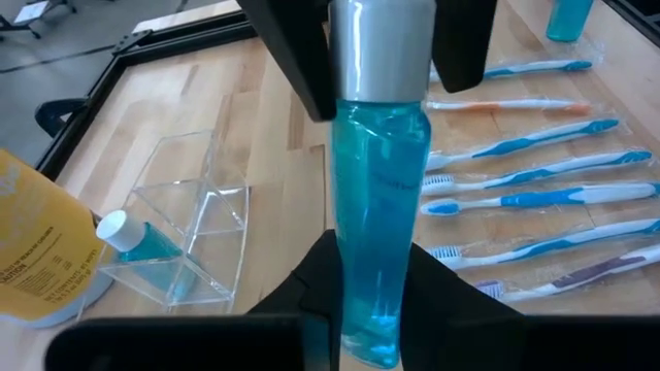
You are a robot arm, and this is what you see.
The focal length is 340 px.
**Question:** If the white cap at (x=120, y=230) is handed over to where the grey cap at (x=382, y=29) sits, which way does it travel in the image, right or left?
**Answer:** Right

**Question:** If the white cap at (x=120, y=230) tows the small blue bottle at (x=378, y=49) behind it, which way is the pair heading in the image, right or left?
**Answer:** Left

**Question:** With a dark bar growing down from the image's top, would the grey cap at (x=382, y=29) stay uncovered longer than the white cap at (x=120, y=230)?
**Answer:** No

